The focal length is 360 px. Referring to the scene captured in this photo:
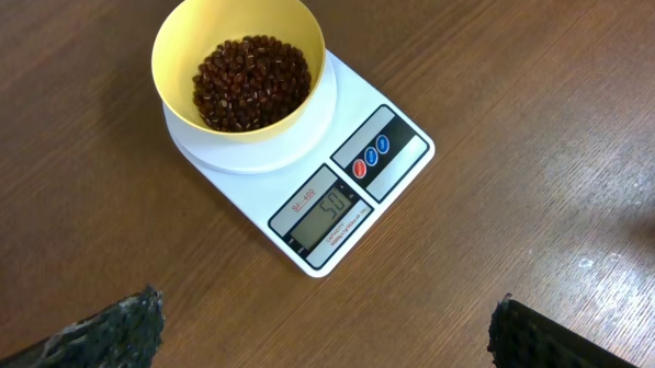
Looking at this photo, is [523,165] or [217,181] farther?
[523,165]

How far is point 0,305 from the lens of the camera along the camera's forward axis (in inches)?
11.30

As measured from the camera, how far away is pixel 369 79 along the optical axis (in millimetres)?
336

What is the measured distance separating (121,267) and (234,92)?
172mm

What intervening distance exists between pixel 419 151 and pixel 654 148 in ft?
0.717

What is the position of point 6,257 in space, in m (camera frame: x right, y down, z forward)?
(-0.269, 0.062, 0.297)

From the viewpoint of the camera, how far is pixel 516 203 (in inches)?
11.98

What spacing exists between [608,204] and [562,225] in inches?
1.85

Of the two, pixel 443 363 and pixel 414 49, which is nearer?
pixel 443 363

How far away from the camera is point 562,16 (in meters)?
0.352

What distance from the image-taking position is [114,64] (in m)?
0.343

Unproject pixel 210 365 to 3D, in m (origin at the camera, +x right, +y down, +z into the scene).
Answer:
(-0.091, 0.141, 0.274)

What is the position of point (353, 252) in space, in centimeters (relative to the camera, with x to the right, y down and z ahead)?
(2.2, 5.7, 29.5)

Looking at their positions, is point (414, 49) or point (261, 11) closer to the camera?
point (261, 11)

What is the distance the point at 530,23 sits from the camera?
35.0cm

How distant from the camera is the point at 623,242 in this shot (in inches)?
11.61

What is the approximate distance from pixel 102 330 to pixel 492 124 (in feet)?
1.081

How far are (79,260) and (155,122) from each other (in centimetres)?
13.4

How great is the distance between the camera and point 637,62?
338 millimetres

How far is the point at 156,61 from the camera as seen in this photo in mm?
244

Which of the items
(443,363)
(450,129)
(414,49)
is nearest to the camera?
(443,363)

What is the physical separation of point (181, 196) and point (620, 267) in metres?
0.375

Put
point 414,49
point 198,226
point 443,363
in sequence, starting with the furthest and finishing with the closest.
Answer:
point 414,49 → point 198,226 → point 443,363
